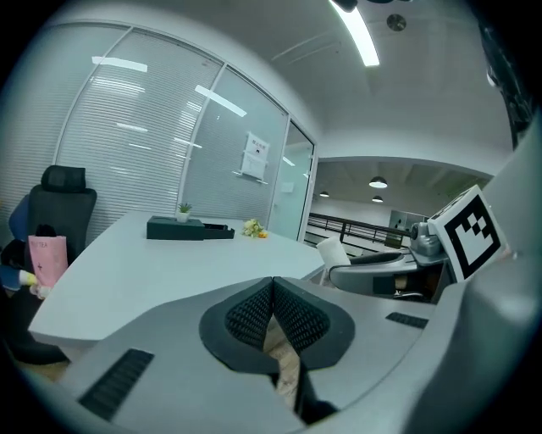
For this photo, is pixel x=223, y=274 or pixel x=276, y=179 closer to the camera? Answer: pixel x=223, y=274
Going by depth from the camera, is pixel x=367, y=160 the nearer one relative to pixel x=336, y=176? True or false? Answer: true
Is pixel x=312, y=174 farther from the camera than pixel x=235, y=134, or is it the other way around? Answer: pixel x=312, y=174
